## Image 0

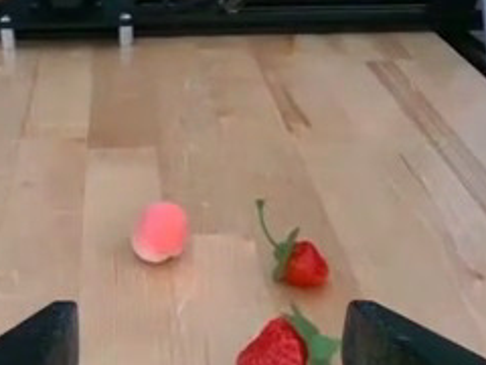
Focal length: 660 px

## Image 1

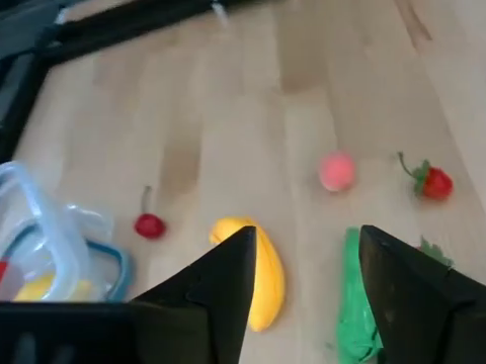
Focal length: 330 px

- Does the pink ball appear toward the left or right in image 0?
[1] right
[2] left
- 2
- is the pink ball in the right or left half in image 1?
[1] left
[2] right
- 2
